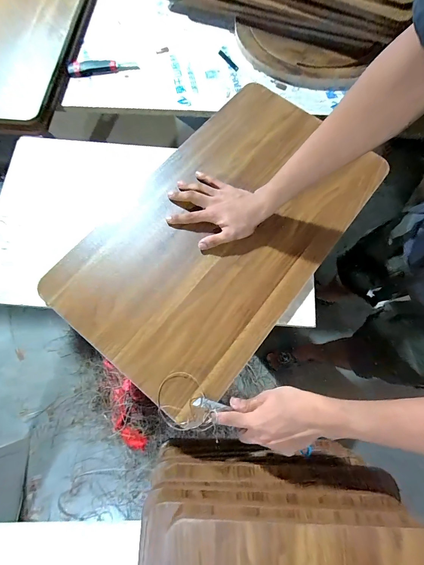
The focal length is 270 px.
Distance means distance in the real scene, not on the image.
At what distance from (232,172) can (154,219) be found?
0.20 metres

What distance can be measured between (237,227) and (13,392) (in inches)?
55.80

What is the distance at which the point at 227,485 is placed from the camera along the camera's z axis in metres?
0.42

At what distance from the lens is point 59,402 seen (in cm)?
127.1

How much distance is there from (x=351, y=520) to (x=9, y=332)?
160.1 centimetres

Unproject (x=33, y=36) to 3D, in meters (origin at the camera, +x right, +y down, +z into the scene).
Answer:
(-0.520, -0.716, 0.784)

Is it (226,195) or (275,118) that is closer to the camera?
(226,195)

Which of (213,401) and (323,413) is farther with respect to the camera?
(213,401)

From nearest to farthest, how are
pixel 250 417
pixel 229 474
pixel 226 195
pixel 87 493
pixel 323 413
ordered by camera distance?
pixel 323 413 < pixel 250 417 < pixel 229 474 < pixel 226 195 < pixel 87 493

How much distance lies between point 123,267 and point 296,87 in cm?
74.4

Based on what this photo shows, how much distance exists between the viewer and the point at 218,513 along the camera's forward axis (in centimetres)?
36.4

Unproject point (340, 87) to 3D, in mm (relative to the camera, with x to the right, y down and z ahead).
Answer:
(384, -582, 804)

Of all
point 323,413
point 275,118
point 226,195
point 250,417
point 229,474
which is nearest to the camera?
point 323,413

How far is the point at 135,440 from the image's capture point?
118.1cm

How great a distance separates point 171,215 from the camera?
0.53 metres

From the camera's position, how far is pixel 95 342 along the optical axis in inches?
18.52

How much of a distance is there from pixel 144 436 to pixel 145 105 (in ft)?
4.14

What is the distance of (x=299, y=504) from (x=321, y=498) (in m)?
0.04

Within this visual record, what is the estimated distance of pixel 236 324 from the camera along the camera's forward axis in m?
0.49

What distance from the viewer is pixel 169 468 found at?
46.1cm

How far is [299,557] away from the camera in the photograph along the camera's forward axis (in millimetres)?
337

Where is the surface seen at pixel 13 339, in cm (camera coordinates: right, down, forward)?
(-101.8, 29.1, 137.5)

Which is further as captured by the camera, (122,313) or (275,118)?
(275,118)
